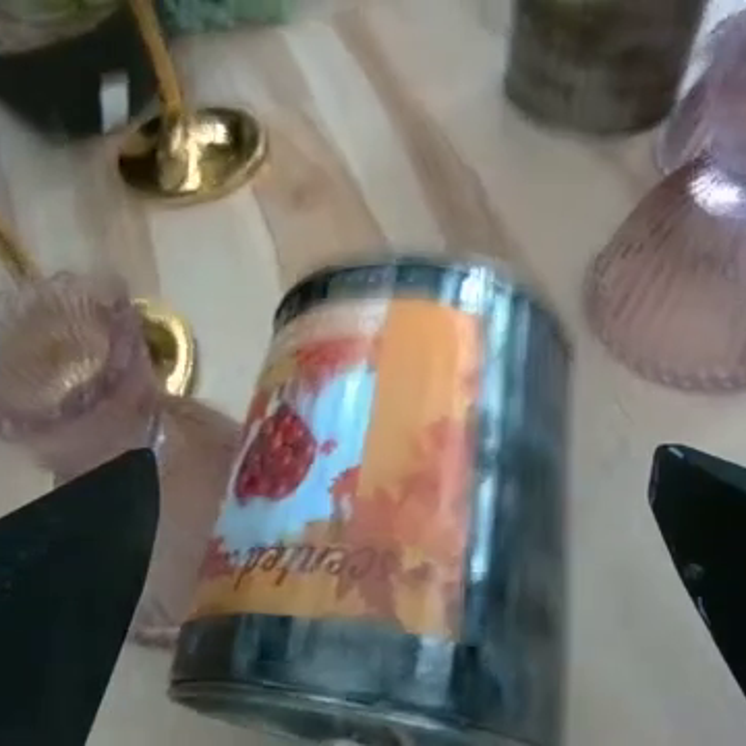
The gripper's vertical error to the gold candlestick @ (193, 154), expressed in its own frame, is 41 mm up.
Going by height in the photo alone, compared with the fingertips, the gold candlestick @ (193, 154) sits higher.
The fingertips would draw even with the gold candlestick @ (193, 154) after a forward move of 197 mm.
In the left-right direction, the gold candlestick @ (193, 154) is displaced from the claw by 80 mm to the left.
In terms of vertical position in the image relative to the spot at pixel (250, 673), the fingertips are further up.
